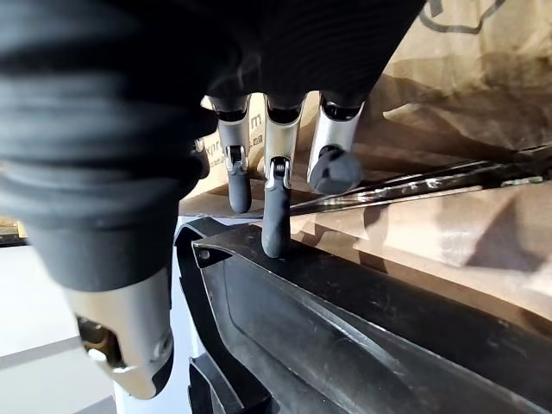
### Give the depth of point (297, 104) relative to the camera. Tell me briefly.
The camera is separated from point (297, 104) by 0.112 m.

### Out of point (377, 59) and point (385, 323), which is closer in? Answer in a sentence.
When point (377, 59) and point (385, 323) are compared by distance to the camera, the closer is point (377, 59).

### How long would a straight line from point (377, 59) to point (369, 316) be? Tell me briefly.
The 3D distance between point (377, 59) and point (369, 316) comes to 0.088 m.

### How much distance separates the camera from point (344, 345)? Tell me briefly.
Point (344, 345) has a depth from the camera of 0.126 m.

### Where along the depth axis is point (25, 194), counting from the camera? Tell me briefly.
The camera sees point (25, 194) at a depth of 0.049 m.

### What's the depth of point (369, 316) in this frame? Tell me briefly.
From the lens, point (369, 316) is about 0.107 m away.

### I'd like the distance from the camera to point (96, 215). Tell me briefly.
Point (96, 215) appears at a camera distance of 0.052 m.

### How far off is point (385, 323) from point (344, 345)? Tell me briefly.
Point (344, 345) and point (385, 323) sit about 0.030 m from each other.

